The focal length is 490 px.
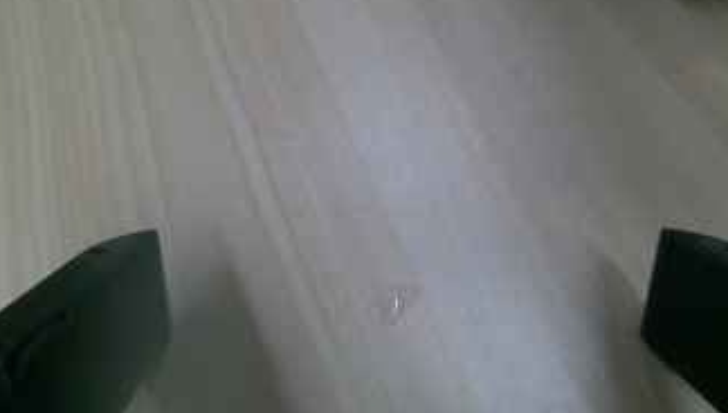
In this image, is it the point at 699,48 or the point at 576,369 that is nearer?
the point at 576,369

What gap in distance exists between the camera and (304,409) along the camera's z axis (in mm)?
89

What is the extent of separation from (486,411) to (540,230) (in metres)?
0.041

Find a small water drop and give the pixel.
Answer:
(394, 304)

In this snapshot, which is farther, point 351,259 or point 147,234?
point 351,259

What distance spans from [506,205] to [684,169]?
4.4 cm

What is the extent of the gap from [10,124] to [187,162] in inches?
1.87

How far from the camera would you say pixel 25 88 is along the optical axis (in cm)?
12.5

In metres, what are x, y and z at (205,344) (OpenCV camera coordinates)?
(-0.031, 0.027, 0.095)

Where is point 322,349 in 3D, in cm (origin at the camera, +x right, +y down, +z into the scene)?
(-0.8, 2.8, 9.5)

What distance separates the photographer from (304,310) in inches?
3.87

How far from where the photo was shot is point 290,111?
0.403ft

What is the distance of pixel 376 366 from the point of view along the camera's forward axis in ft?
0.305

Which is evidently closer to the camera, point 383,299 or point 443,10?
point 383,299

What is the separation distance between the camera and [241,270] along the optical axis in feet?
0.336

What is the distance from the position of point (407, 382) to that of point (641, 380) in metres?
0.044

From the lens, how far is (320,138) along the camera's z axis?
119mm

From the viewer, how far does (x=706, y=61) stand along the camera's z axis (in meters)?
0.130
